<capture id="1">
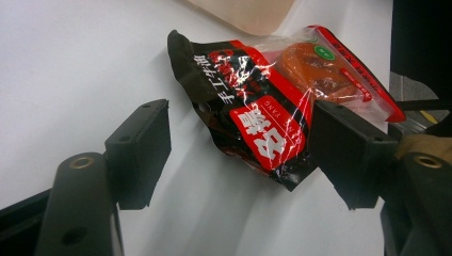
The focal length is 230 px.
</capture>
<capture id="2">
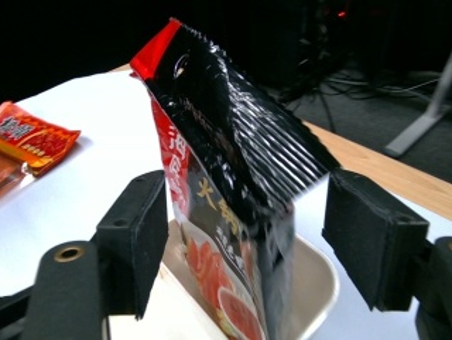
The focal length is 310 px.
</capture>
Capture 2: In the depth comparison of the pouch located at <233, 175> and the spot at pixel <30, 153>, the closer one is the pouch located at <233, 175>.
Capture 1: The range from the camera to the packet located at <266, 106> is 14.0 centimeters.
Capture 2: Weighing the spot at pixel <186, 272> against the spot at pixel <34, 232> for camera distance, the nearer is the spot at pixel <186, 272>.
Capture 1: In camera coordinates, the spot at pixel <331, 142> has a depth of 9.2 centimeters.
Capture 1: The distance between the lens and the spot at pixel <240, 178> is 12.8 centimeters.
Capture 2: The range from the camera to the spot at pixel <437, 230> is 29.6 centimeters.
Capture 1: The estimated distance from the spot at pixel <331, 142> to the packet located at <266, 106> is 5.5 centimeters.
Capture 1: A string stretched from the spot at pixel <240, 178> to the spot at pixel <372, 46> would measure 21.5 centimeters.
